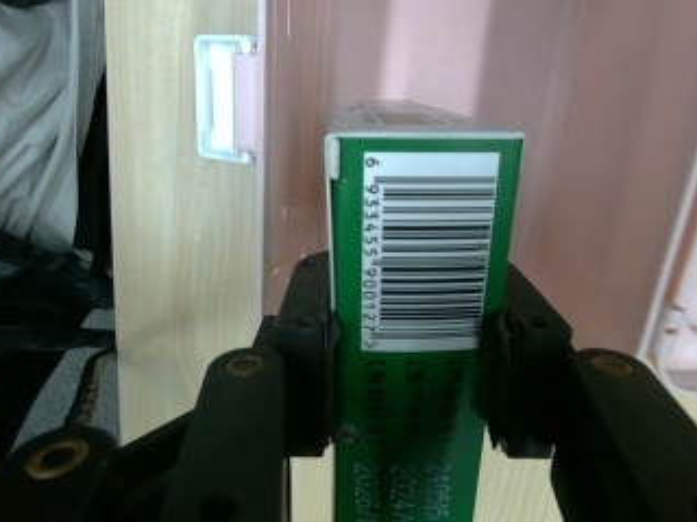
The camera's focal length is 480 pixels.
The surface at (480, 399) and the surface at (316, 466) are thirteen inches apart.
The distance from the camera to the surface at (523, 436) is three inches.
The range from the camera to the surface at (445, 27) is ten inches.
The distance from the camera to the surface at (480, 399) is three inches.
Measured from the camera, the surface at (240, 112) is six inches away.
